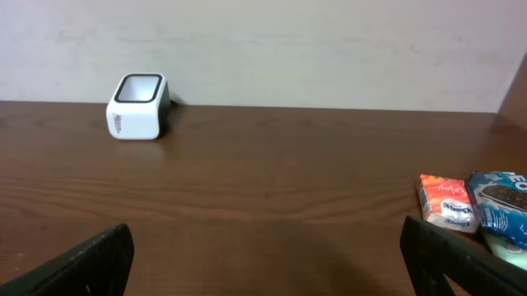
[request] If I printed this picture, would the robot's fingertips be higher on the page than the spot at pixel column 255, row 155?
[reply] No.
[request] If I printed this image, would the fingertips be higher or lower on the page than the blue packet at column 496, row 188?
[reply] Lower.
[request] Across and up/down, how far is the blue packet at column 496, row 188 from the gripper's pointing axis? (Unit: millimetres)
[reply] Right 266 millimetres / down 97 millimetres.
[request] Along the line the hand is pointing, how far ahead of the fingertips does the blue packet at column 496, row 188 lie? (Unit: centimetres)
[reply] 18.3 centimetres.
